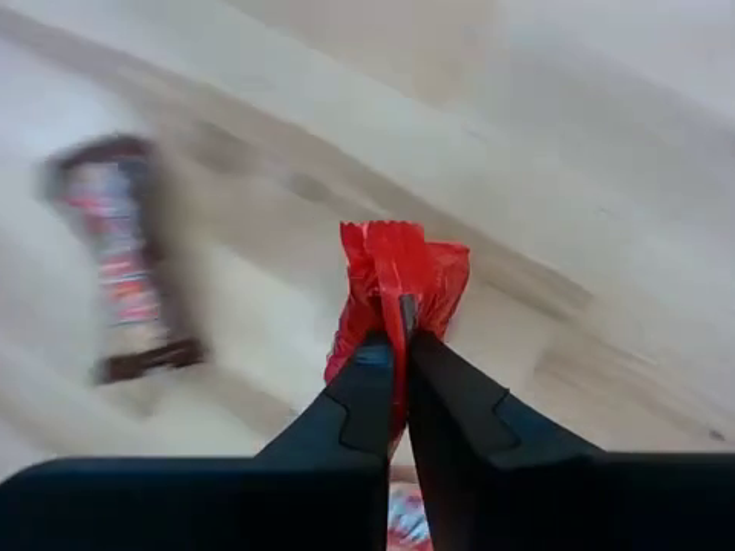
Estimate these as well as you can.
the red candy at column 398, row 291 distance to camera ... 10.3 cm
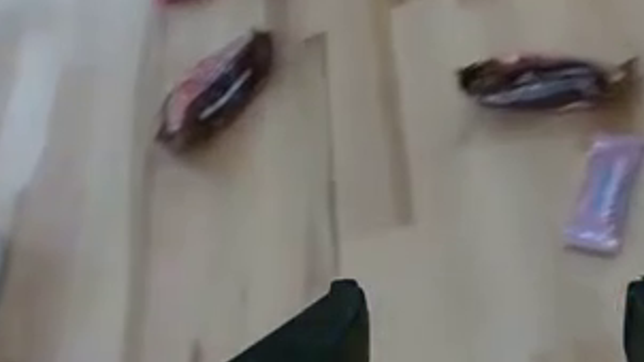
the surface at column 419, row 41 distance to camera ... 41.0 cm
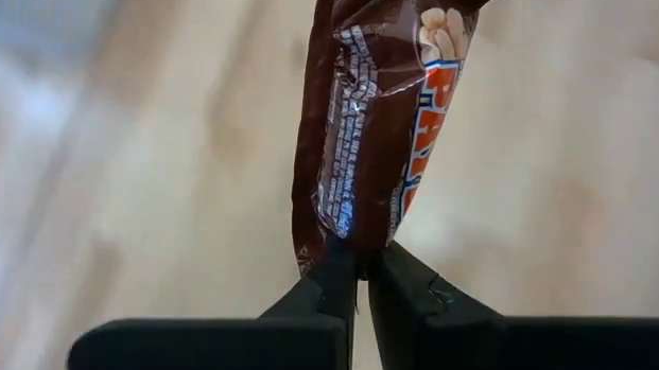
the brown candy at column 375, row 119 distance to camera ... 7.8 cm
